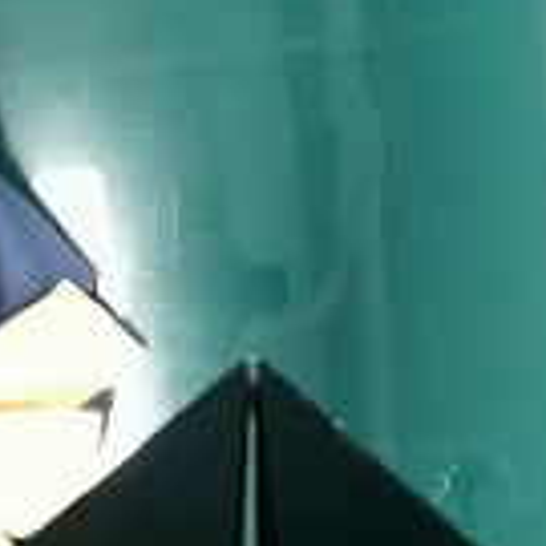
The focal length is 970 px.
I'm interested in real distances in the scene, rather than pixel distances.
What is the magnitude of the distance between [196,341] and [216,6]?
14.5 cm

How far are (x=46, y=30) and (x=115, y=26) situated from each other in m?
0.029

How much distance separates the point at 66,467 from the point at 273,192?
5.77 inches

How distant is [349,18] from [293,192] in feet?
0.259

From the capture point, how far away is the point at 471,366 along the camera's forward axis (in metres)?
0.428

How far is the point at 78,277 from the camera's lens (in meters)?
0.416

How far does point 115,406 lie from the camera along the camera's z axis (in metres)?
0.423

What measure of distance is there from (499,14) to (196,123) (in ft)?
0.461

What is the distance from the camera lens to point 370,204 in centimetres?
42.3

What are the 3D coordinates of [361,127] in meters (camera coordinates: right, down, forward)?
(0.039, -0.063, 0.421)

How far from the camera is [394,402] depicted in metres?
0.427

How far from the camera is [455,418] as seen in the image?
0.430 m

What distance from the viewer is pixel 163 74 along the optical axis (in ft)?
1.363

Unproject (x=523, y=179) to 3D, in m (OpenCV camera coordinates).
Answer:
(0.109, -0.041, 0.426)

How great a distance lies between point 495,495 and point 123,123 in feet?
0.758

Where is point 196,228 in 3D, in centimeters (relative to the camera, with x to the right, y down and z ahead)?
(-3.3, -1.9, 41.9)

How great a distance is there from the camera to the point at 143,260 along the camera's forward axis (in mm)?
419

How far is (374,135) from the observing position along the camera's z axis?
42.2cm
